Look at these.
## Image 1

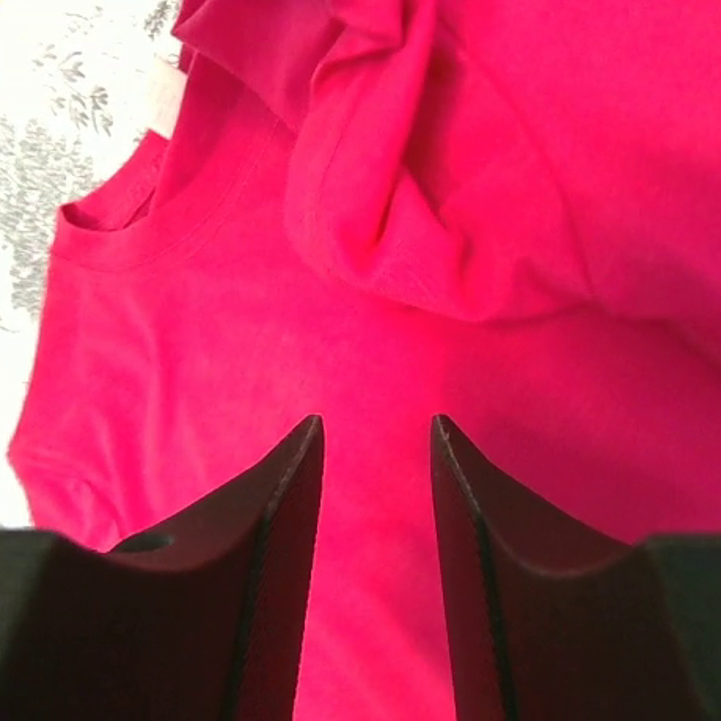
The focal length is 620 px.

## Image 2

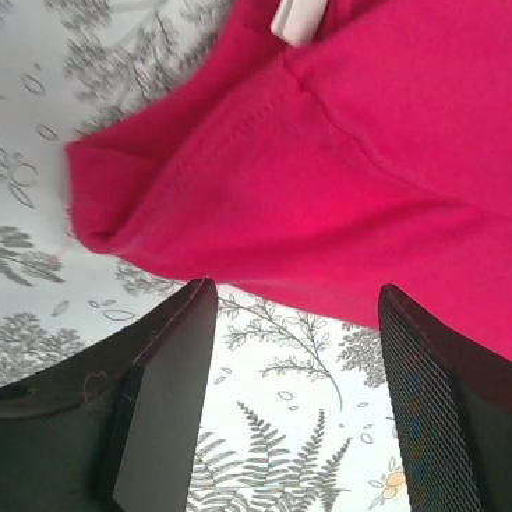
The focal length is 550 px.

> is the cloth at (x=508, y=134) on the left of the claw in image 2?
nope
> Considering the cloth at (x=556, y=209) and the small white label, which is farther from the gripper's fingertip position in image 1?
the small white label
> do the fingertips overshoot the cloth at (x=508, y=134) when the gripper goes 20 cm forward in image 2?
yep
